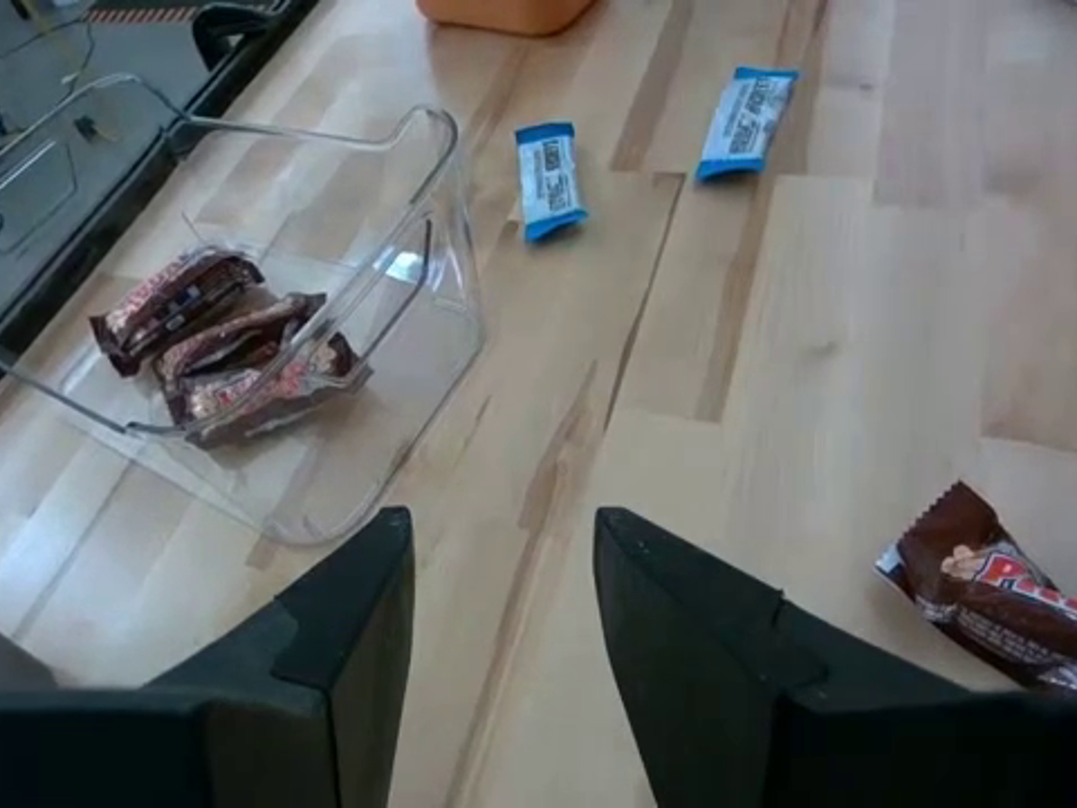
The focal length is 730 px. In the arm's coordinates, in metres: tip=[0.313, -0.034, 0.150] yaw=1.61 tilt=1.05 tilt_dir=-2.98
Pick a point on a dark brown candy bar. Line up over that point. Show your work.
Dark brown candy bar: pixel (1048, 638)
Where the gripper would land: (581, 780)
Gap right in the picture ≈ 0.135 m
Gap up in the picture ≈ 0.023 m
Picture right, in the arm's axes = (cos(yaw), sin(yaw)) = (cos(1.61), sin(1.61)) = (-0.039, 0.999)
Picture up, in the arm's axes = (-sin(yaw), cos(yaw)) = (-0.999, -0.039)
Move = gap right × picture right + gap up × picture up = 0.135 × (-0.039, 0.999) + 0.023 × (-0.999, -0.039) = (-0.028, 0.134) m
New position = tip + move = (0.313, -0.034) + (-0.028, 0.134) = (0.285, 0.100) m
Length of the move = √((-0.028)² + 0.134²) = 0.137 m
Lined up before moving (within 0.02 m)? 0.137 ≥ 0.02, so no
